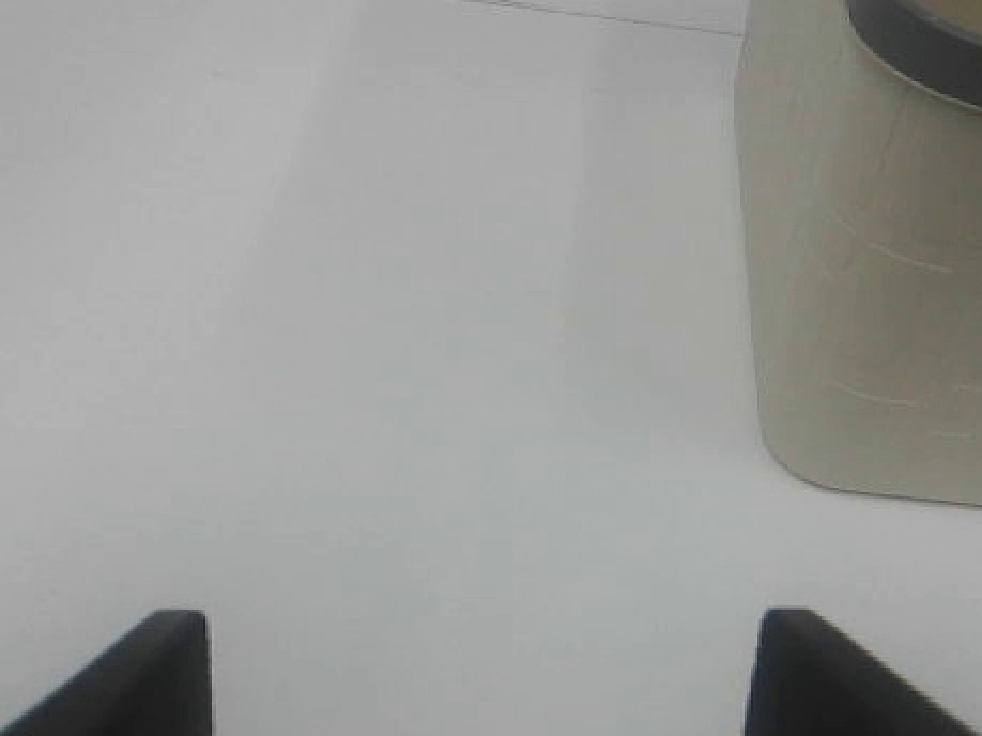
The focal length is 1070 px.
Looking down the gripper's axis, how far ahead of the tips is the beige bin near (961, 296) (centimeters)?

24 centimeters

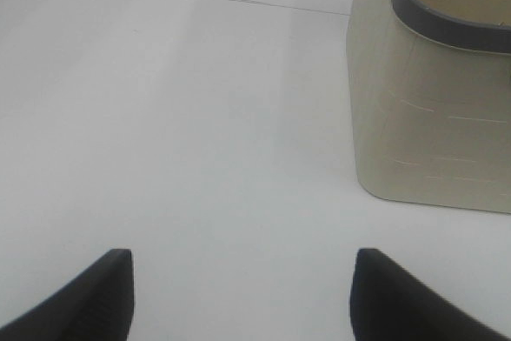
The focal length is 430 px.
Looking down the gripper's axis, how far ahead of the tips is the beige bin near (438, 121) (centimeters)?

24 centimeters

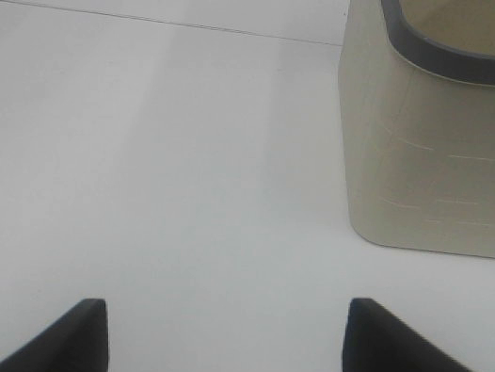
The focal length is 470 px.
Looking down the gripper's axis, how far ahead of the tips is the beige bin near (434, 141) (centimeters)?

23 centimeters

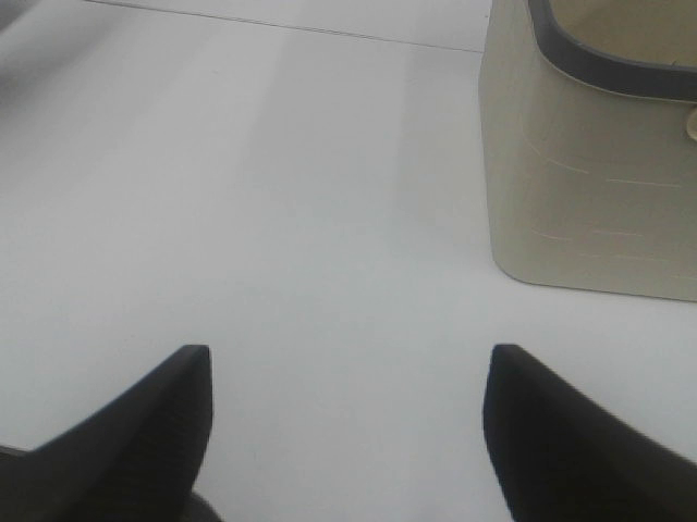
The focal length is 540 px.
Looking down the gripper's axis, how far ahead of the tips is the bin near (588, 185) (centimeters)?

24 centimeters

